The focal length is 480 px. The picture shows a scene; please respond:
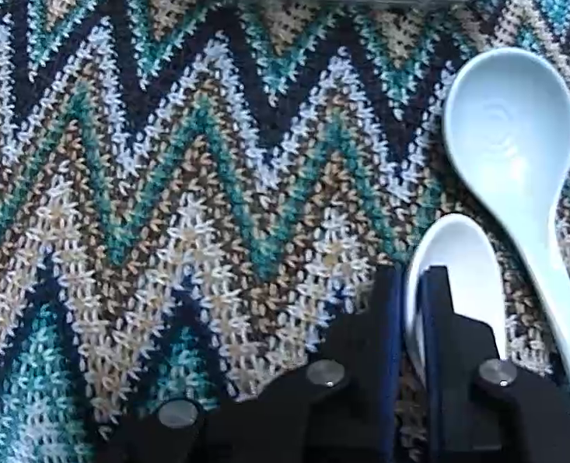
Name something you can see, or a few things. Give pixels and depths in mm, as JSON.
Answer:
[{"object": "white spoon", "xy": [459, 252], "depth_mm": 124}, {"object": "pale blue spoon", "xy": [515, 159], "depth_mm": 136}, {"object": "zigzag cloth", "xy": [107, 136], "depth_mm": 134}]

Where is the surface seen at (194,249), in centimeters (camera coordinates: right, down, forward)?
(-2.5, 0.5, 13.0)

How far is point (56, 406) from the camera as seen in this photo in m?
0.114

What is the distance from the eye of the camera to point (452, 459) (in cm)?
6.8

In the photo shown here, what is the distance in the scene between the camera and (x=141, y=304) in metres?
0.124

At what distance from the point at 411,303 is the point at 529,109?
76mm

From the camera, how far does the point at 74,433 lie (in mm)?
113

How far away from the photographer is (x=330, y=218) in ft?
0.449

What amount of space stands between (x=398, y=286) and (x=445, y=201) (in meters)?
0.043

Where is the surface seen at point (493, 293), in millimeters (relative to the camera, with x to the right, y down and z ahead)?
(58, 19, 126)

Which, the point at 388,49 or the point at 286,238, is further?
the point at 388,49

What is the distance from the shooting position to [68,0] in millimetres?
144

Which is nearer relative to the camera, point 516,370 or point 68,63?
point 516,370

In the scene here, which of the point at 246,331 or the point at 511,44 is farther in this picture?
the point at 511,44

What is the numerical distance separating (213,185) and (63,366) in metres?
0.067

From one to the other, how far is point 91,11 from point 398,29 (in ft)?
0.367

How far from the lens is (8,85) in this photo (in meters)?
0.134

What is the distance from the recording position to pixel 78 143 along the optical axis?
0.133 meters
